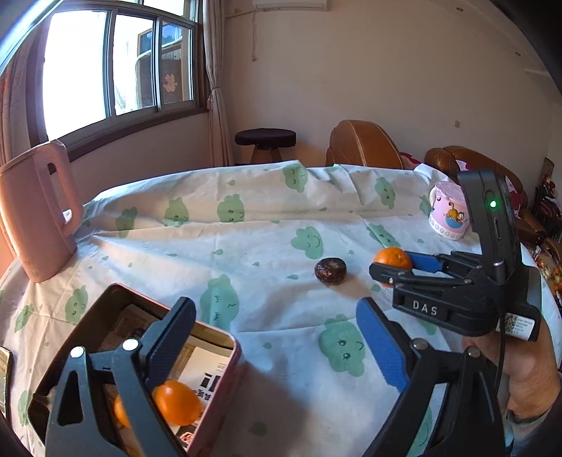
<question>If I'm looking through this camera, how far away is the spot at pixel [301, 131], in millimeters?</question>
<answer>2165 millimeters</answer>
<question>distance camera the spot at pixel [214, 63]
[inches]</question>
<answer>60 inches</answer>
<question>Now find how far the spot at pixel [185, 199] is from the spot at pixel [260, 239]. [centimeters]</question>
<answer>15 centimeters</answer>
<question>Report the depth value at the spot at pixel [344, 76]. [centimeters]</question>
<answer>170 centimeters</answer>
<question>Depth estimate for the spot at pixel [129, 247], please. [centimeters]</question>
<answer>27 centimeters</answer>
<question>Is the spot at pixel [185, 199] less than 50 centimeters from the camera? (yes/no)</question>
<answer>Yes</answer>
